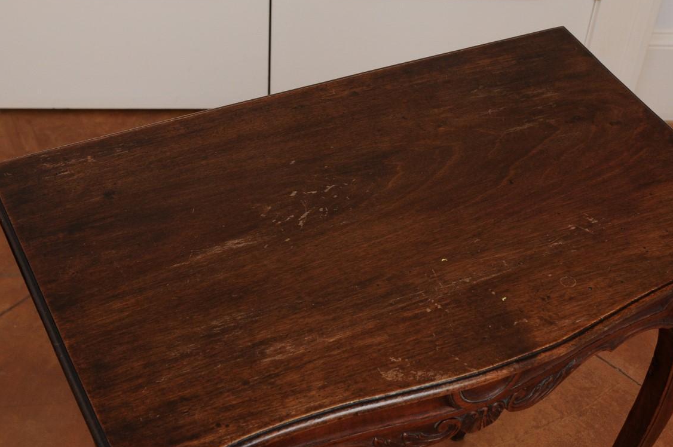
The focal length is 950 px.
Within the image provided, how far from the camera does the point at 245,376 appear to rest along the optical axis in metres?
0.96

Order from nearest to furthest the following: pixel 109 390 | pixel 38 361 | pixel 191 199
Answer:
pixel 109 390 → pixel 191 199 → pixel 38 361

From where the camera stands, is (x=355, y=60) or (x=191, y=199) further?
(x=355, y=60)

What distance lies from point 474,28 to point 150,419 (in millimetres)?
1776

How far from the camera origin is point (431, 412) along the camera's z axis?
103cm

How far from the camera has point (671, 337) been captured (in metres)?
1.21

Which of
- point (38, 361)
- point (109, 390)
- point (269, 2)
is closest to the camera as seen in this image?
point (109, 390)

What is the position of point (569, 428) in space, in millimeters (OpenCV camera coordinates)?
(459, 403, 1854)

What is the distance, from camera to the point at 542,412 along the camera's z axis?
1.89m

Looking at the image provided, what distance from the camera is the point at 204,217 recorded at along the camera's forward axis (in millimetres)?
1157

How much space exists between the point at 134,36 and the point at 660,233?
5.36 ft

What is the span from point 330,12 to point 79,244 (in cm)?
143

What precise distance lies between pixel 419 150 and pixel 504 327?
1.12 ft

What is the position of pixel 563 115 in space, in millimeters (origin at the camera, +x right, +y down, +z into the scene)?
(321, -153, 1349)

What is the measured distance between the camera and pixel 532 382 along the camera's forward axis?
1.09m

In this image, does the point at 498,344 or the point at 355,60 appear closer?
the point at 498,344

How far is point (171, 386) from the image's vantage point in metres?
0.95

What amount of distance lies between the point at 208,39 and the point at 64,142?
45cm

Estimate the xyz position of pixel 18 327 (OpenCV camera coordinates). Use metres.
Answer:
(-0.66, 0.22, 1.99)

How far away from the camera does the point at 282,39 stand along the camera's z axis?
243cm

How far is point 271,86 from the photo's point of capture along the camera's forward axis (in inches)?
99.4

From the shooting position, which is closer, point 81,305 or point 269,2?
point 81,305

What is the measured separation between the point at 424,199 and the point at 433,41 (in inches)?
53.3
